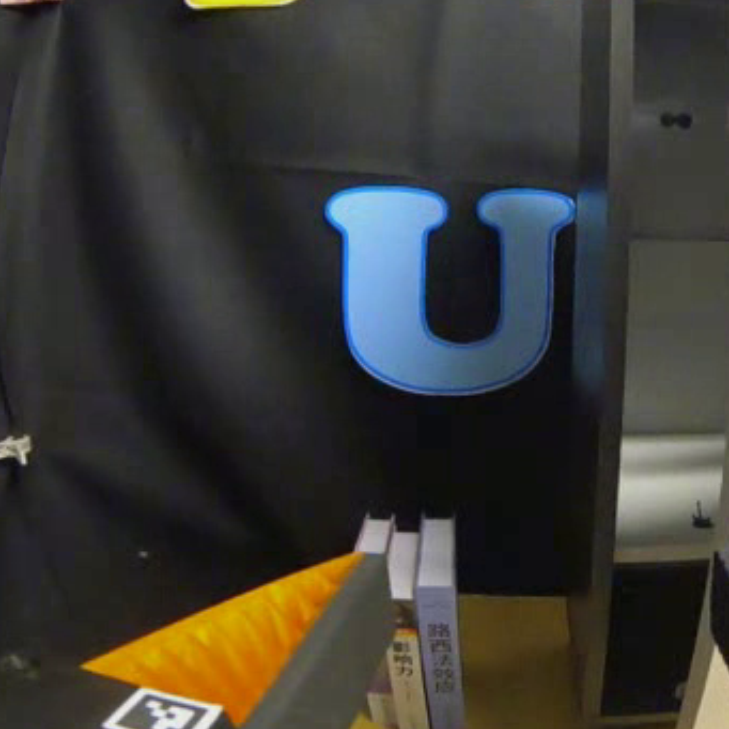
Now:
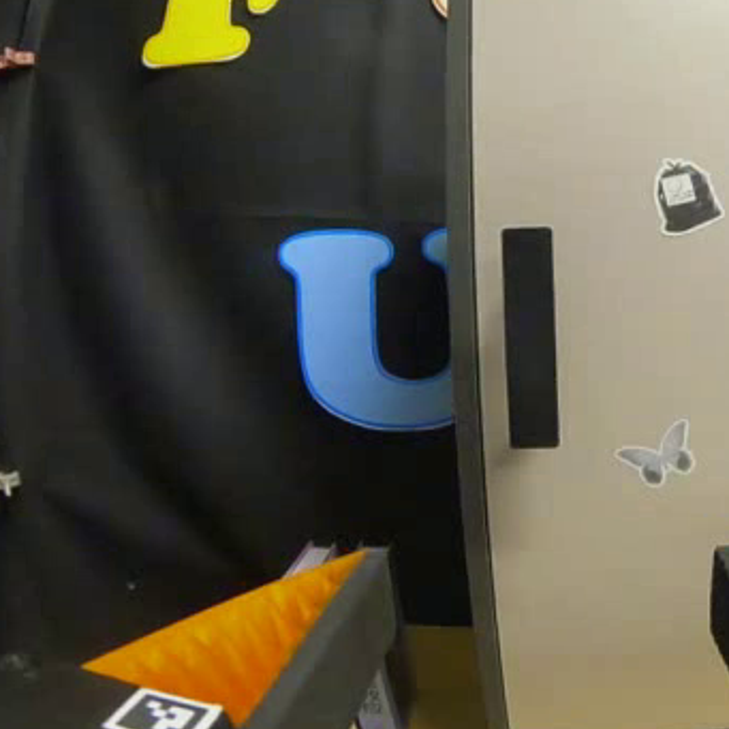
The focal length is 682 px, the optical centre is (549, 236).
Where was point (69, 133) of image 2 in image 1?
[98, 74]
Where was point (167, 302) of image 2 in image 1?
[202, 258]
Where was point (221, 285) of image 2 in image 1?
[260, 240]
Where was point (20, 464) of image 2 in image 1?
[32, 429]
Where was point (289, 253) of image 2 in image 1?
[337, 209]
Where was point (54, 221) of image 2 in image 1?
[78, 169]
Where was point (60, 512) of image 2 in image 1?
[76, 480]
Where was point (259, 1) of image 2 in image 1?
out of view
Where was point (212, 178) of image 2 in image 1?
[253, 127]
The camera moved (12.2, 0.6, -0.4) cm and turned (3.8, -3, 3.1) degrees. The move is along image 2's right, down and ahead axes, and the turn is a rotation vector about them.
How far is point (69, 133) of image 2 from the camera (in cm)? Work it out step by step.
Match in image 1: (98, 74)
Lens distortion: too large to triangulate
Depth ≈ 82.7 cm
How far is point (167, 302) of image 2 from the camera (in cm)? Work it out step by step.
Match in image 1: (202, 258)
Lens distortion: too large to triangulate
Depth ≈ 84.8 cm
